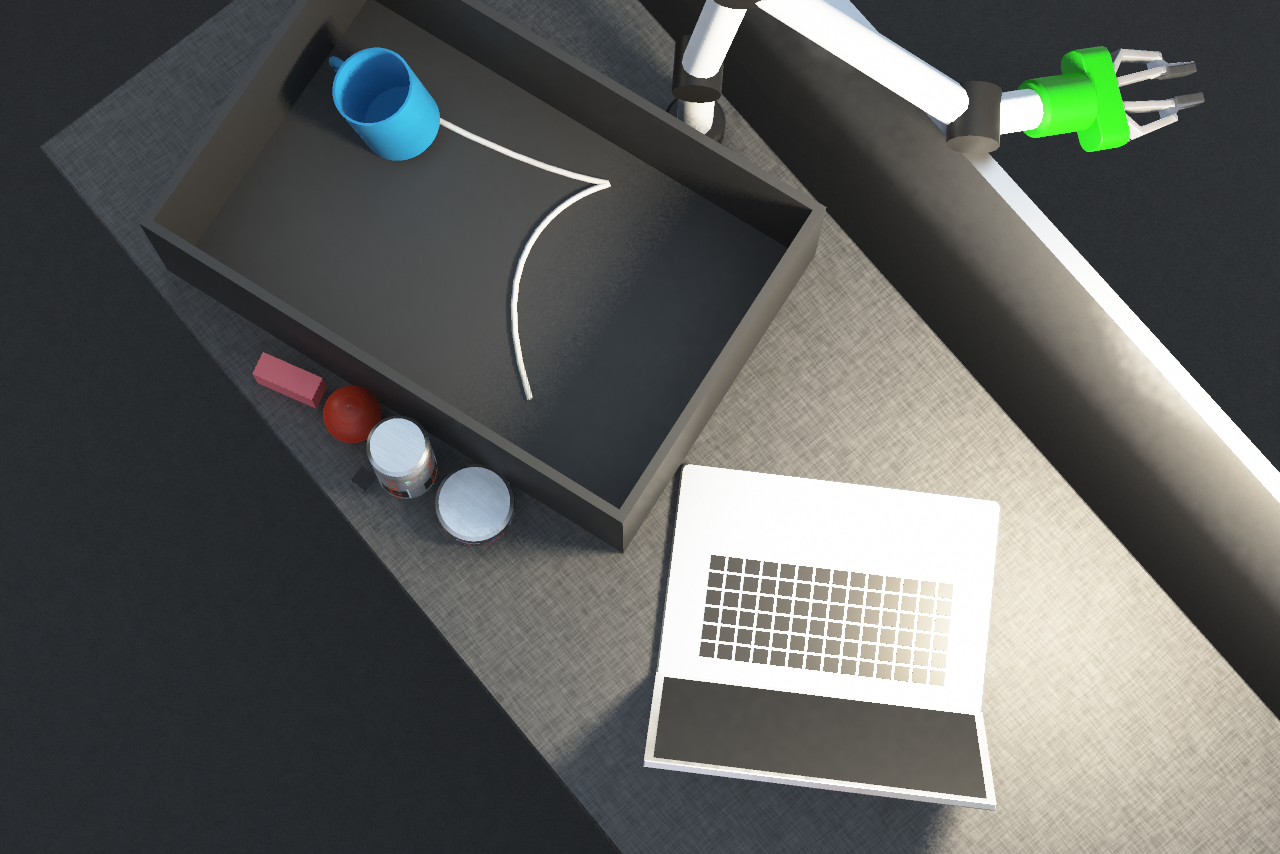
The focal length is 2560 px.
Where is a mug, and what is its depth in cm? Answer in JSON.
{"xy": [385, 103], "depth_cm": 288.0}
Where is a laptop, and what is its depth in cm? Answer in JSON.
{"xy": [827, 637], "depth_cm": 274.2}
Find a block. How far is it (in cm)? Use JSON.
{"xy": [363, 479], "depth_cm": 278.3}
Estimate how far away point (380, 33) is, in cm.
290.9
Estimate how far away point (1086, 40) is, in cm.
377.1
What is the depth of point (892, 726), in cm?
266.5
